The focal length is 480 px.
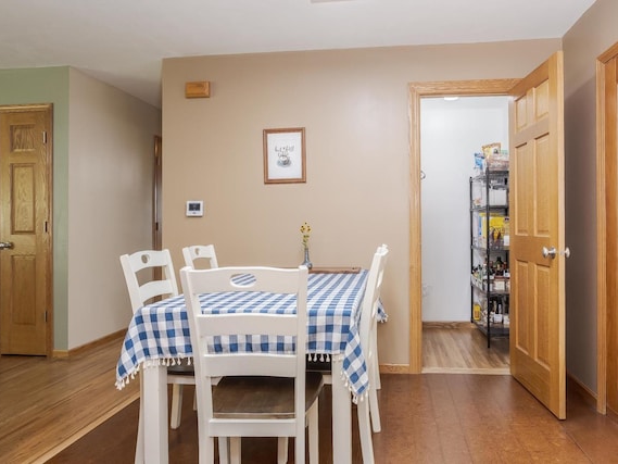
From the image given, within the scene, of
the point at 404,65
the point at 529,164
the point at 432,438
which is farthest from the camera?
the point at 404,65

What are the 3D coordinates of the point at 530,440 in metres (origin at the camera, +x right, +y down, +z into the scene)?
(1.06, 1.00, 2.28)

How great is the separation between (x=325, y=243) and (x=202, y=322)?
6.75 ft

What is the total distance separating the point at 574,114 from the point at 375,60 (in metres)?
1.39

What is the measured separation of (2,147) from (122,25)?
5.66 feet

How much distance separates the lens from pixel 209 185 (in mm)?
3701

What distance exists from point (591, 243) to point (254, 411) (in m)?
2.22

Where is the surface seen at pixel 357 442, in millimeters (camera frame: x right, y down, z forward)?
(236, 1015, 2320)

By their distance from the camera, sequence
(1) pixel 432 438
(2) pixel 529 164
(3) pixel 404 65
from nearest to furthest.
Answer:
(1) pixel 432 438, (2) pixel 529 164, (3) pixel 404 65

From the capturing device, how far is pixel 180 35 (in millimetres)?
3317

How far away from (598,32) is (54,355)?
14.7 feet

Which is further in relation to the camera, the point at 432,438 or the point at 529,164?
the point at 529,164

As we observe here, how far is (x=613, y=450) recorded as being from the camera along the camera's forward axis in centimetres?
216

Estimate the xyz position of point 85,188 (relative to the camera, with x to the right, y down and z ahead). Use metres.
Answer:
(-1.91, -0.37, 4.18)

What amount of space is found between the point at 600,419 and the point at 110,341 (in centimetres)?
390

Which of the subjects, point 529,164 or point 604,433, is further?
point 529,164

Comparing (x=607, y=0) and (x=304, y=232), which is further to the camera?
(x=304, y=232)

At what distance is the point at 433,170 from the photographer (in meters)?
4.97

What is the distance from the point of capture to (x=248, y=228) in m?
3.67

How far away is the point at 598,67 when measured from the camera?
8.64 ft

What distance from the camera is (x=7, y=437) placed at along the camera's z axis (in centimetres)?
243

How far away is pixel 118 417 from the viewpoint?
8.78 ft

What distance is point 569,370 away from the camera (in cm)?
313
